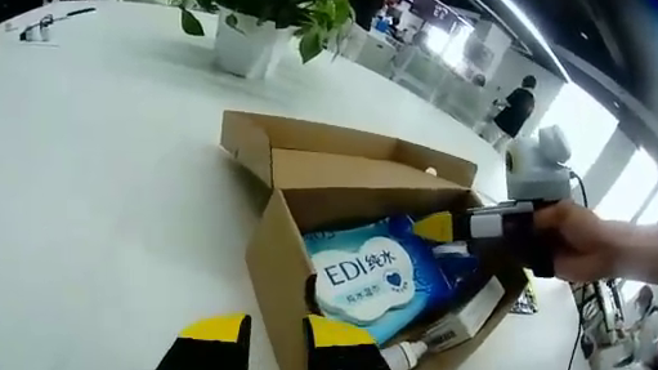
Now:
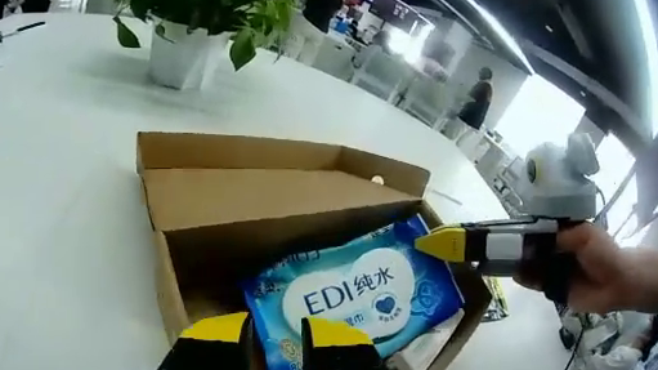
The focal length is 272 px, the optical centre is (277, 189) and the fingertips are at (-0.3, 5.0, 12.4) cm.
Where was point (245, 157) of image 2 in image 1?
[321, 141]
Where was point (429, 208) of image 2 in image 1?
[476, 197]
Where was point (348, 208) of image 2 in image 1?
[415, 188]
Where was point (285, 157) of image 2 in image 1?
[351, 145]
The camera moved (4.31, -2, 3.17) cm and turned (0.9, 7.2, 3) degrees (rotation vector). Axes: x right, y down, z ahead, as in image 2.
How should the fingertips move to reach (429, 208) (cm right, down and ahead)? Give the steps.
In image 1: (476, 197)
Lens distortion: too large to triangulate
Estimated depth ≈ 28.9 cm
Right of the camera ≈ 18.2 cm
Down from the camera ≈ 2.2 cm
Offset = (right, down, depth) − fingertips = (18.2, 2.2, 28.9) − (-0.3, 5.0, 12.4) = (18.5, -2.8, 16.5) cm
Between the fingers? no
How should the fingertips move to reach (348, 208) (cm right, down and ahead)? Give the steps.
In image 1: (415, 188)
Lens distortion: too large to triangulate
Estimated depth ≈ 22.4 cm
Right of the camera ≈ 6.0 cm
Down from the camera ≈ 1.6 cm
Offset = (right, down, depth) − fingertips = (6.0, 1.6, 22.4) − (-0.3, 5.0, 12.4) = (6.3, -3.4, 10.0) cm
Between the fingers? no
